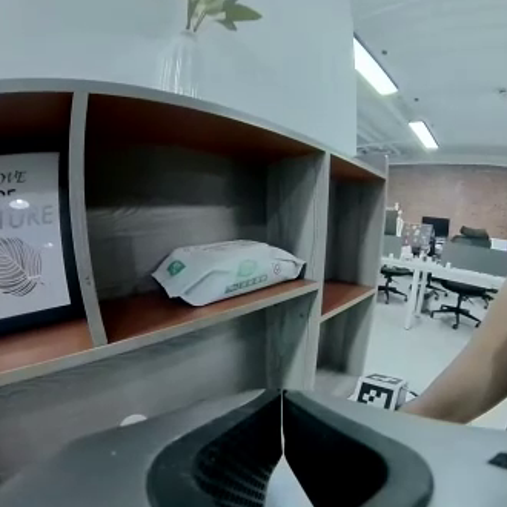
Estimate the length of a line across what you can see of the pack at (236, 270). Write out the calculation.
True size ≈ 21.8 cm
Endpoints: (157, 280), (304, 262)
Size in pixels = √((304 - 157)² + (280 - 262)²) = 148 px
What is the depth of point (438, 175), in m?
3.930
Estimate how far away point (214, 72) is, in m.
0.293
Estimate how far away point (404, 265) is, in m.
2.299
